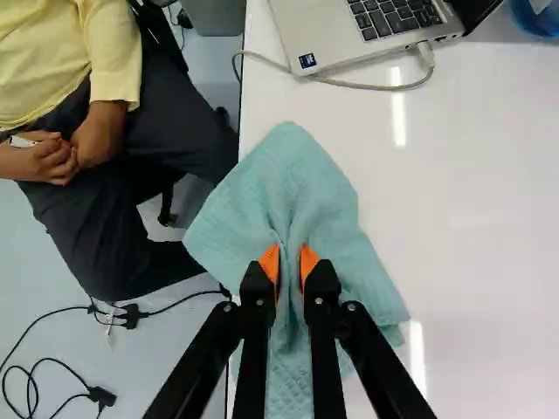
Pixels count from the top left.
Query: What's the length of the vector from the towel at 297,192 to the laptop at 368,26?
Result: 9.3 in
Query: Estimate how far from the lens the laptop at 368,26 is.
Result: 9.9 in
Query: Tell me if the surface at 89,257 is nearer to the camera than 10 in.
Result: no
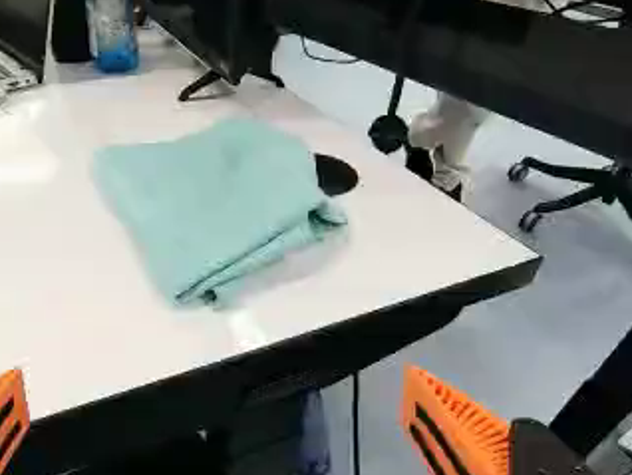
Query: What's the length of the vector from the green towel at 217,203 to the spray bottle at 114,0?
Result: 17.2 in
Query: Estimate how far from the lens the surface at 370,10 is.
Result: 27.8 in
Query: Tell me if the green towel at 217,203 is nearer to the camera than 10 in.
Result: no
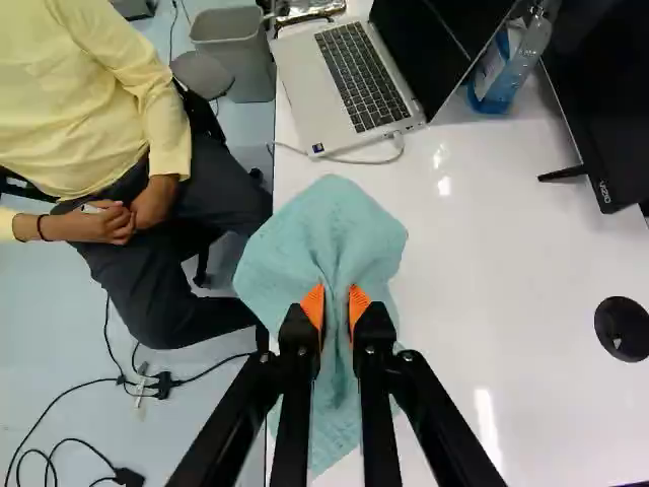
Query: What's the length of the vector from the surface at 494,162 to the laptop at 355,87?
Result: 11.3 in
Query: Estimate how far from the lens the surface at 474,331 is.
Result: 13.2 in
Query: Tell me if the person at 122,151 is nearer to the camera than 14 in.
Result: no
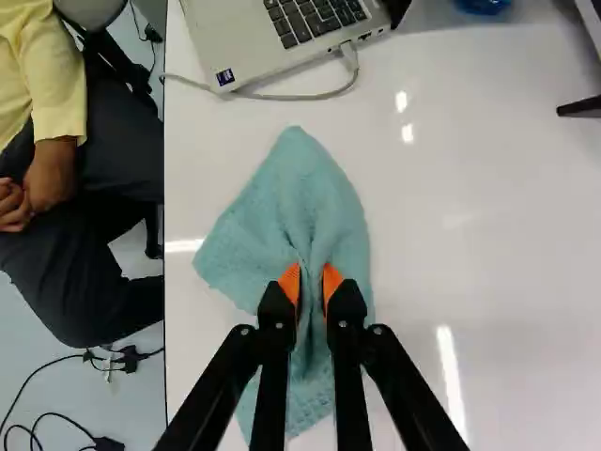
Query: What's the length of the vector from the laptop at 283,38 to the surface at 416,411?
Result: 13.7 in
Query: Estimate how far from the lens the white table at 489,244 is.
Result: 8.7 in
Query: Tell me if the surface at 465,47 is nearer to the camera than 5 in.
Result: no
